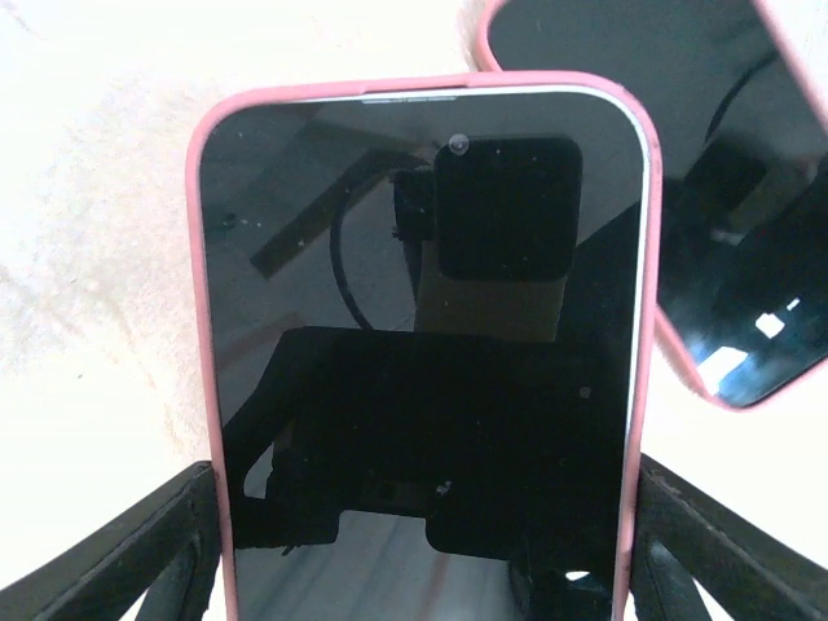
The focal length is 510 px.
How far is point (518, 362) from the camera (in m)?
0.079
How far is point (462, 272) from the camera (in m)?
0.078
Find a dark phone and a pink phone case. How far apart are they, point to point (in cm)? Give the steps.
Dark phone: at (507, 193), depth ≈ 7.4 cm
Pink phone case: at (505, 78), depth ≈ 7.1 cm
Offset in the image plane ≈ 1.6 cm
Depth offset = 7.4 - 7.1 = 0.3 cm
Distance = sqrt(offset in the image plane^2 + depth offset^2) = sqrt(1.6^2 + 0.3^2) = 1.6 cm
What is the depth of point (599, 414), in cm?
7.8
